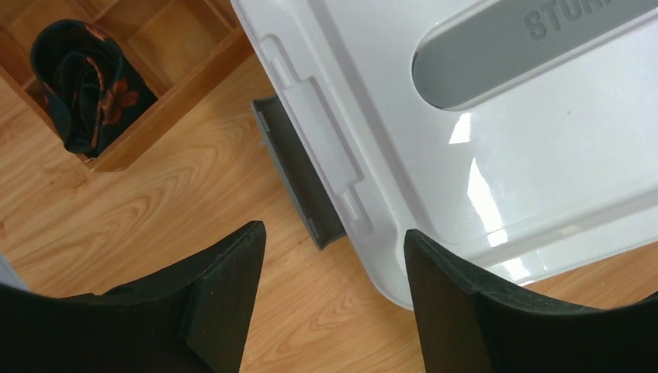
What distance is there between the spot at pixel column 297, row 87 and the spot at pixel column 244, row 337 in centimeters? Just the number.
11.7

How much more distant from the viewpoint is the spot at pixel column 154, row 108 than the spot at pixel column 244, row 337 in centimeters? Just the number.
15.9

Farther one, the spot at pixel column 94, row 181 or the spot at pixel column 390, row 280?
spot at pixel column 94, row 181

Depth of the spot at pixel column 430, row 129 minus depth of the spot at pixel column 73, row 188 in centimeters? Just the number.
-15.5

